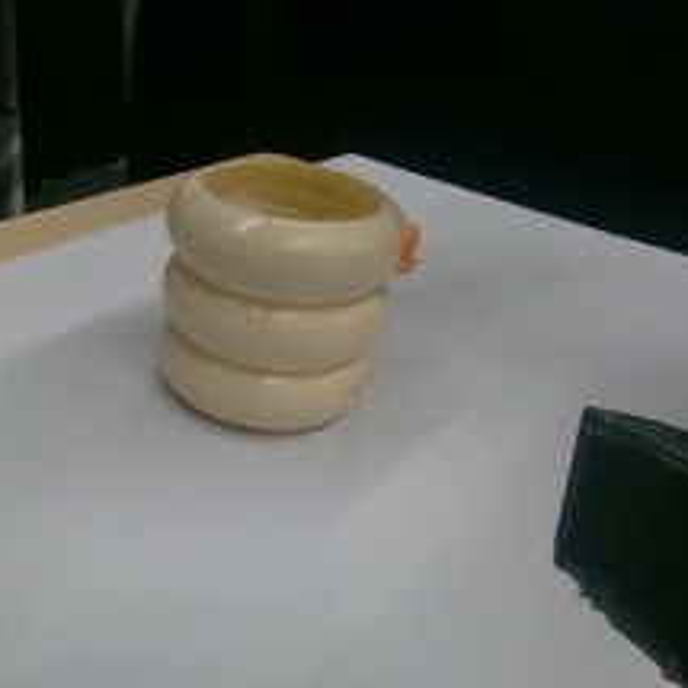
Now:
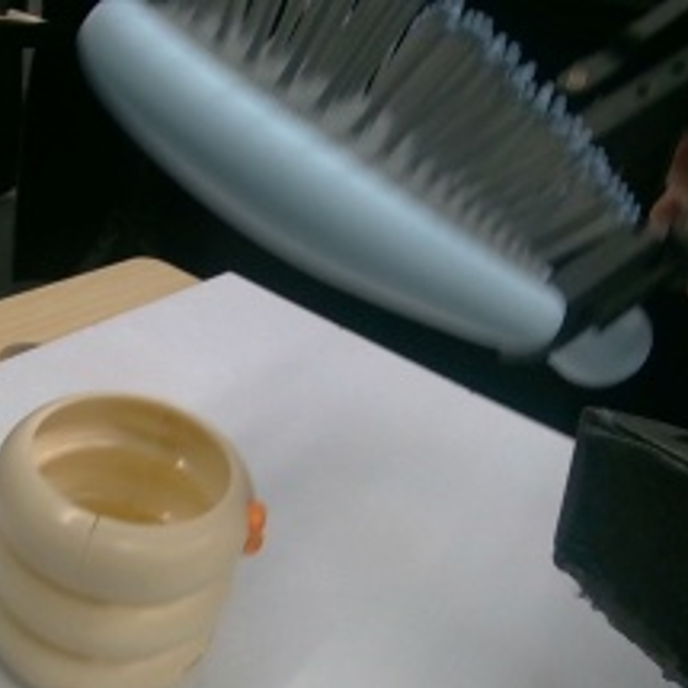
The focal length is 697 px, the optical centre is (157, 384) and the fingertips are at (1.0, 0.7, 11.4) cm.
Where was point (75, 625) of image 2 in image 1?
[250, 334]
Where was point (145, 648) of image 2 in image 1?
[312, 361]
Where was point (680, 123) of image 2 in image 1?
out of view
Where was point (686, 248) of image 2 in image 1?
out of view
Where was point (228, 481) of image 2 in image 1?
[381, 204]
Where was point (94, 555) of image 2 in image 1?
[267, 251]
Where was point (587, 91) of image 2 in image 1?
out of view
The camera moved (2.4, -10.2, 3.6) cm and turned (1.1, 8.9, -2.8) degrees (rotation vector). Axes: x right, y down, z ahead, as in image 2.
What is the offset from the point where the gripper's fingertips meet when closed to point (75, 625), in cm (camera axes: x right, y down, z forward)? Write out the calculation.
In image 1: (250, 334)
Lens distortion: small
Without the rotation = (250, 334) rotated by (-1.1, -8.9, 2.8) degrees = (143, 350)
Shift in y = 350 - 625 = -275 px
Pixels from centre = 350 - 384 = -34 px
Depth = (focal length × move down - pixels from centre × move ahead) / shift = (697 × (-10.2) - (-34) × 3.6) / (-275) = (-7109.4 - (-122.4)) / (-275) = -6987 / (-275) = 25.4 cm
Right of the camera = (x - centre x) × depth / focal length = (75 - 157) × 25.4 / 697 = -3.0 cm
Down from the camera = (y - centre y) × depth / focal length = (625 - 384) × 25.4 / 697 = 8.8 cm
From the fingertips = (right, down, depth) - fingertips = (-3.0, 8.8, 25.4) - (1.0, 0.7, 11.4) = (-4.0, 8.1, 14.0) cm
If I closed now, would that point be between the fingertips? no
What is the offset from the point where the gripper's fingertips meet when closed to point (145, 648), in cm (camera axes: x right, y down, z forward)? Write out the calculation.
In image 1: (312, 361)
Lens distortion: small
Without the rotation = (312, 361) rotated by (-1.1, -8.9, 2.8) degrees = (202, 380)
Shift in y = 380 - 648 = -268 px
Pixels from centre = 380 - 384 = -4 px
Depth = (focal length × move down - pixels from centre × move ahead) / shift = (697 × (-10.2) - (-4) × 3.6) / (-268) = (-7109.4 - (-14.4)) / (-268) = -7095 / (-268) = 26.5 cm
Right of the camera = (x - centre x) × depth / focal length = (145 - 157) × 26.5 / 697 = -0.5 cm
Down from the camera = (y - centre y) × depth / focal length = (648 - 384) × 26.5 / 697 = 10.0 cm
From the fingertips = (right, down, depth) - fingertips = (-0.5, 10.0, 26.5) - (1.0, 0.7, 11.4) = (-1.5, 9.3, 15.1) cm
If I closed now, would that point be between the fingertips? no
